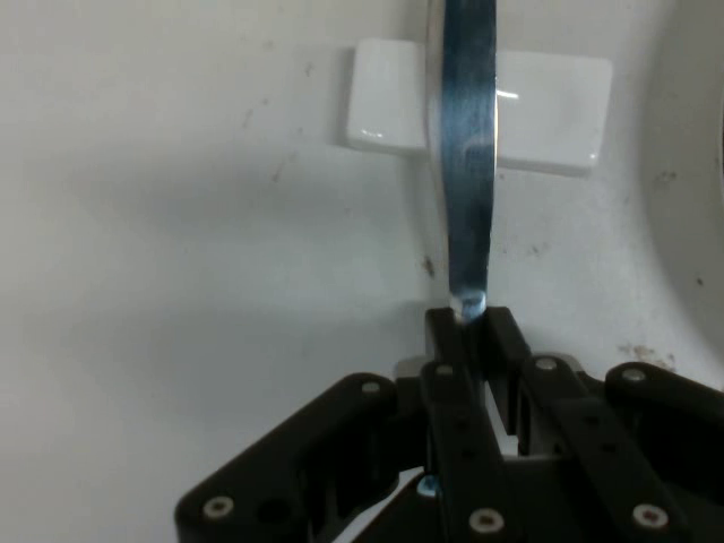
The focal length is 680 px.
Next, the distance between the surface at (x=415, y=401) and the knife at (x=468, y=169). Close to 7.2 centimeters.
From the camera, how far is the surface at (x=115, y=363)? Somewhere near 23.6 centimeters.
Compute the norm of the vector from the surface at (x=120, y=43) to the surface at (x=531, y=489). 19.4 centimeters
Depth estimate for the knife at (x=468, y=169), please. Depth: 18.8 centimeters.
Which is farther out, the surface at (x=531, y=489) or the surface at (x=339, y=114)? The surface at (x=339, y=114), by depth.
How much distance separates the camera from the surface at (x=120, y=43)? It's 22.8 centimeters away.
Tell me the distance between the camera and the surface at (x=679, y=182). Its depth is about 20.7 centimeters.
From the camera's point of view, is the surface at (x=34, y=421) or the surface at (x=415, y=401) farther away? That would be the surface at (x=34, y=421).
